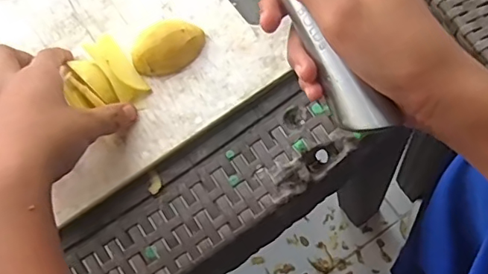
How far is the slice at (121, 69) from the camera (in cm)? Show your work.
Edge pixels: (97, 38), (140, 100)
Physical size ≈ 5.9 cm
Size in pixels = √((140 - 97)² + (100 - 38)²) = 75 px
Focal length ≈ 520 px
Distance from the camera = focal length × physical size / size in pixels = 520 × 5.9 / 75 = 40.9 cm
